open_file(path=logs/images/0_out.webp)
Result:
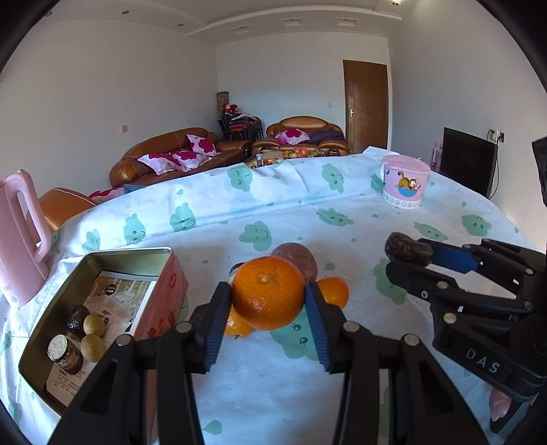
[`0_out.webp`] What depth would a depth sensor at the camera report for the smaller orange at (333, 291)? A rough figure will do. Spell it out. Six inches.
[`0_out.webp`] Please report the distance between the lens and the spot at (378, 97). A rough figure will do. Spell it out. One hundred eighteen inches.
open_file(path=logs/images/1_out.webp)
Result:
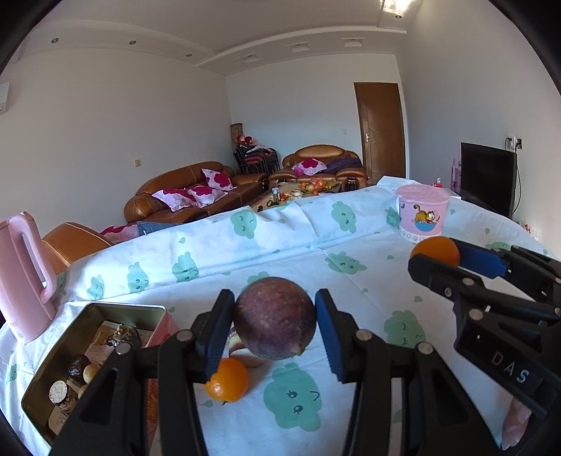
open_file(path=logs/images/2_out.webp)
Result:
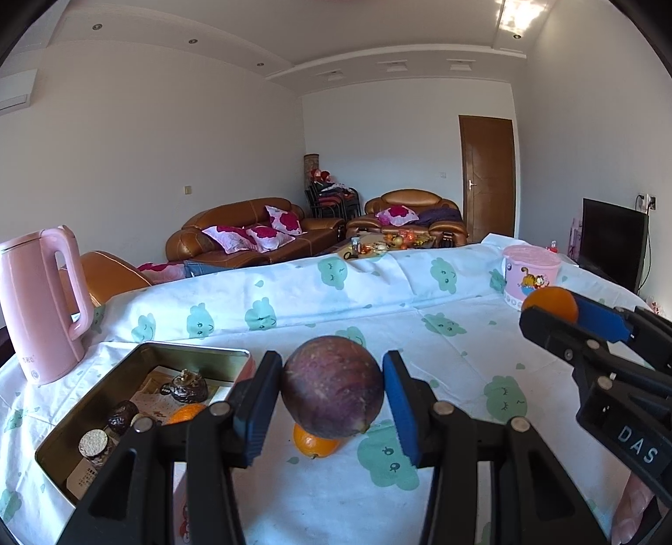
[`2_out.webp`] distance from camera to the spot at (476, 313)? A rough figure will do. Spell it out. Thirteen inches.
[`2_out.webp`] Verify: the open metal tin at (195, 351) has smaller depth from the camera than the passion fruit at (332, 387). No.
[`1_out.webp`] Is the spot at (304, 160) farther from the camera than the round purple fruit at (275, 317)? Yes.
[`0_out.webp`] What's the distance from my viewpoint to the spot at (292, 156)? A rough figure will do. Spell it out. Seventy-two inches.
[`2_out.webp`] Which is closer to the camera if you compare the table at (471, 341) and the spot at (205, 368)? The spot at (205, 368).
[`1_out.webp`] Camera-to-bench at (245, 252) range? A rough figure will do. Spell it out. Thirteen inches.
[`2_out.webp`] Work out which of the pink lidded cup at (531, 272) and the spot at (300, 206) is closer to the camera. The pink lidded cup at (531, 272).
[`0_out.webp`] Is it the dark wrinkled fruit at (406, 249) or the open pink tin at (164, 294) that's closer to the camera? The dark wrinkled fruit.
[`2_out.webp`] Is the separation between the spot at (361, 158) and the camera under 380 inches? Yes.
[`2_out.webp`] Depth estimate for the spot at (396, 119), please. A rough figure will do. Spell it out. One hundred forty-five inches.
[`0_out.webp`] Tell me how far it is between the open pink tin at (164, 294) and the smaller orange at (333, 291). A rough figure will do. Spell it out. Six inches.
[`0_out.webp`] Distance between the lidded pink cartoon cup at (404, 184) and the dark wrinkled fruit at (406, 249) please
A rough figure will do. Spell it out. Ten inches.
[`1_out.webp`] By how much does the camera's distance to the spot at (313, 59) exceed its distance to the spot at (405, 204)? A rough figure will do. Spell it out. One hundred seven inches.
